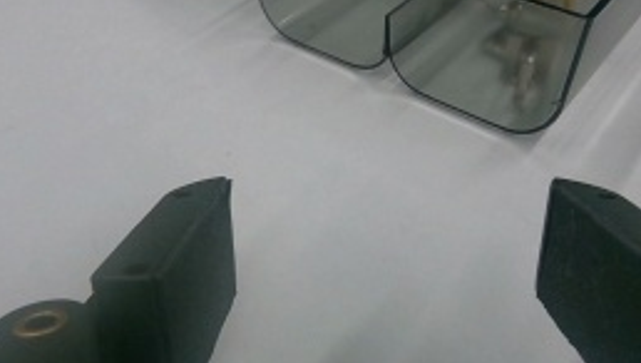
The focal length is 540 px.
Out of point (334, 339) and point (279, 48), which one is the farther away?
point (279, 48)
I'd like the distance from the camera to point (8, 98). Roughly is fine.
21 cm
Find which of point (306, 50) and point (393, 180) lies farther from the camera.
point (306, 50)
